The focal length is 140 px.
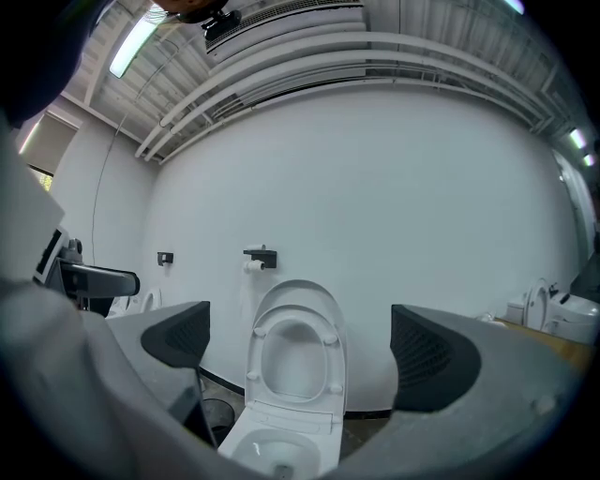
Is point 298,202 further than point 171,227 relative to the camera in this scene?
No

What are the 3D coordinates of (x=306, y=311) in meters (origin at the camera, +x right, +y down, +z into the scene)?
(0.026, 0.243, 0.439)

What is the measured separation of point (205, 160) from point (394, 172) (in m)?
1.660

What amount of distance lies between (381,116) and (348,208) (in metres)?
0.828

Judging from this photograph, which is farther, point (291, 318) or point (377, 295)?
point (377, 295)

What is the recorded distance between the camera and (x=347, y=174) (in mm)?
777

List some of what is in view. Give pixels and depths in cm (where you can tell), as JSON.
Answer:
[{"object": "bowl", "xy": [272, 450]}, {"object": "seat", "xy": [258, 361], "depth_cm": 40.7}]

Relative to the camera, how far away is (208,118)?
3.639 feet

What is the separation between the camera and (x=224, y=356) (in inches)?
30.24

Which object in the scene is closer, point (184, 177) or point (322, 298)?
point (322, 298)

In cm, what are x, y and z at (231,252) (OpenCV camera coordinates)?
(-44.7, 9.7, 89.4)

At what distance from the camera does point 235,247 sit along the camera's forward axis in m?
0.890

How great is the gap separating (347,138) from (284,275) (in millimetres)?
975

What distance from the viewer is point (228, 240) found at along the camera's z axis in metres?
0.919

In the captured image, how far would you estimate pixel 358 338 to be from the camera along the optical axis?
59.8cm

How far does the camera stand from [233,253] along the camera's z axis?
34.93 inches

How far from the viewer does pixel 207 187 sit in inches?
43.60

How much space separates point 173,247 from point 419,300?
6.218ft
